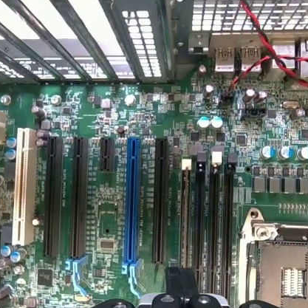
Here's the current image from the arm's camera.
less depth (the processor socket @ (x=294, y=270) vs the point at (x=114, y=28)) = point at (x=114, y=28)
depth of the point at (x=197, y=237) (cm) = 20.8
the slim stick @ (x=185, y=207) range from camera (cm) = 19.2
